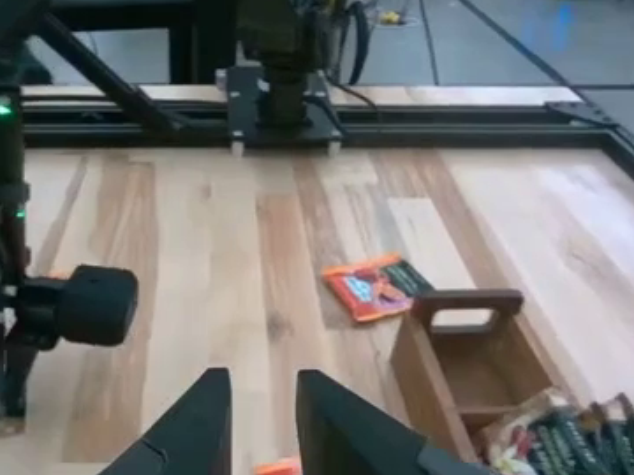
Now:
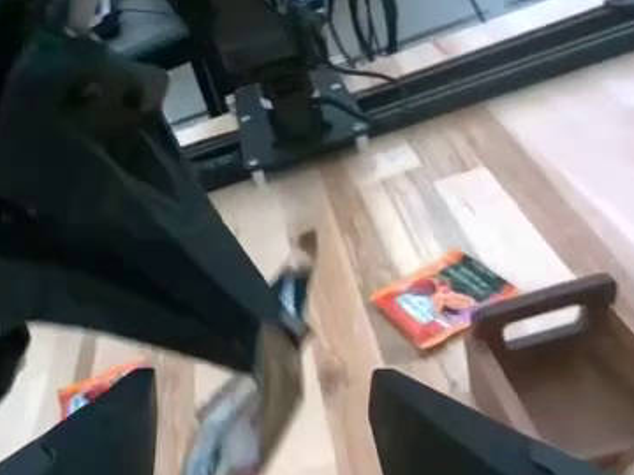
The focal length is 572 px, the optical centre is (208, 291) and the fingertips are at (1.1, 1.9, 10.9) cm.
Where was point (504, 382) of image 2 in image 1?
[430, 353]
